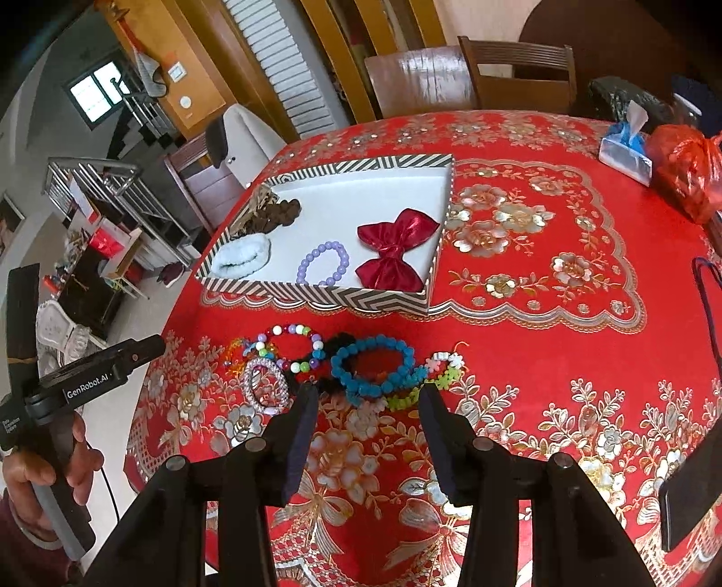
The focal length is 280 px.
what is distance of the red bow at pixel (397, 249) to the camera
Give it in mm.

265

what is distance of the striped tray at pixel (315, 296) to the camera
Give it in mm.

272

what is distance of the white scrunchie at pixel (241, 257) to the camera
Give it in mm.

335

